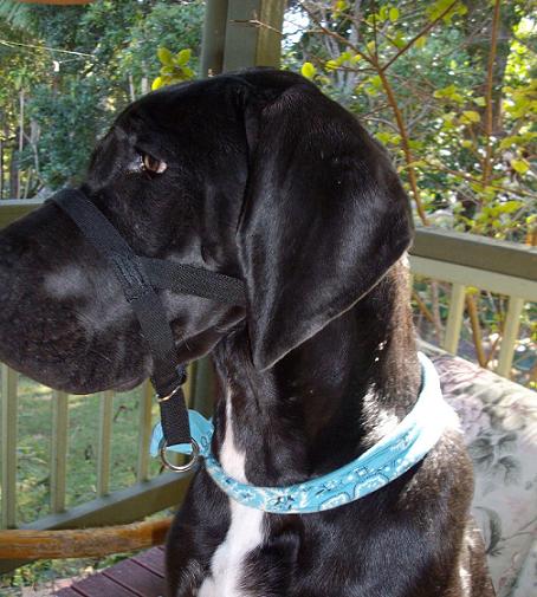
How far from the camera would you say the halti head collar at x=151, y=307 is, in centimetres? Answer: 96.2 centimetres.
